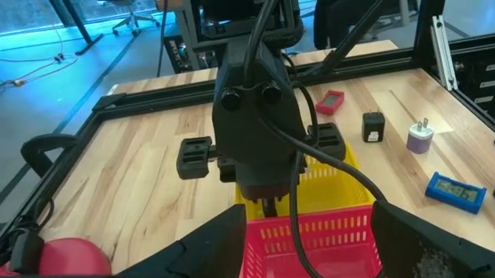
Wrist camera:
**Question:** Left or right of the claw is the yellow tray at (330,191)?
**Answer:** right

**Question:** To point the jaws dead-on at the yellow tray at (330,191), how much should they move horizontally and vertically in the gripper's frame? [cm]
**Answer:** 5.1 cm to the right, 12.0 cm down

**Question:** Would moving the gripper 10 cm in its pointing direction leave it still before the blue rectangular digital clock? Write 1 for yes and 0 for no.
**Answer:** 1

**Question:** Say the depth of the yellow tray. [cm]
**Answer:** about 40.2 cm

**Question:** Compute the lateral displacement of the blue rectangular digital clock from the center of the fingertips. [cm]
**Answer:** 20.0 cm to the right

